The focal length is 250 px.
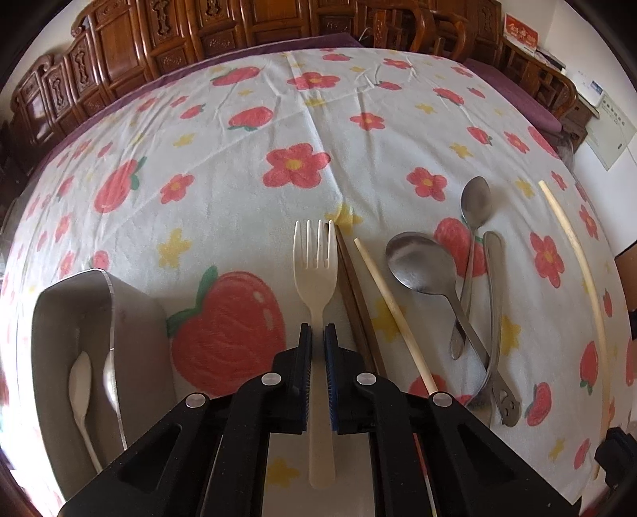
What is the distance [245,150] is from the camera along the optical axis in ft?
0.643

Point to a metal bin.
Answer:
(71, 318)

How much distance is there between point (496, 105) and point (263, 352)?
48.0 centimetres

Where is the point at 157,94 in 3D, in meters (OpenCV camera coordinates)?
(-0.299, -0.327, 0.290)

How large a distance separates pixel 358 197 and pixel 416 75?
0.303 meters

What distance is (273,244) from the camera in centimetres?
15.8

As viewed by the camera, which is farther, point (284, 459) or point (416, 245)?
point (416, 245)

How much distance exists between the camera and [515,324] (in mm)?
131

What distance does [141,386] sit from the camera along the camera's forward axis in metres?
0.091

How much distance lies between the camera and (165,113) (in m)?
0.249

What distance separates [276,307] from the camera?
142 mm

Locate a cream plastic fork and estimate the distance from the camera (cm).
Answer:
(315, 263), 14.7 cm

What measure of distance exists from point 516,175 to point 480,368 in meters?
0.212

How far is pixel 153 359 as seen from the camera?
110mm

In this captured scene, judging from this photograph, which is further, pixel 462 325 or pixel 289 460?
pixel 462 325

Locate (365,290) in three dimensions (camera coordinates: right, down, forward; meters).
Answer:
(0.028, 0.012, 0.145)

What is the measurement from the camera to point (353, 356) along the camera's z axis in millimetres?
95

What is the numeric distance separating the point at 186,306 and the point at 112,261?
10.0 cm
